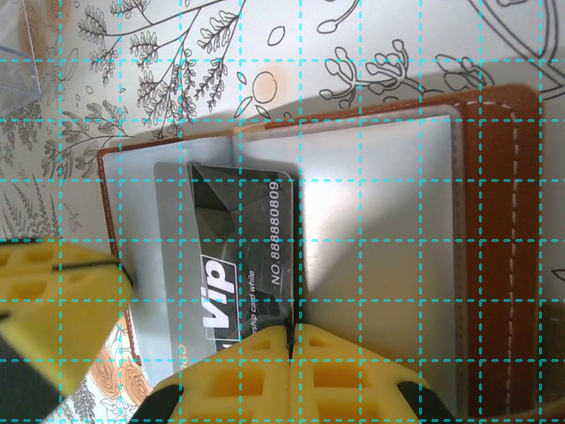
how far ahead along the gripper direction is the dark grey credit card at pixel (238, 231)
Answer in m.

0.015 m.

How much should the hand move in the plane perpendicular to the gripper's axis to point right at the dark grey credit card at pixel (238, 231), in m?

0.014 m left, 0.026 m up.

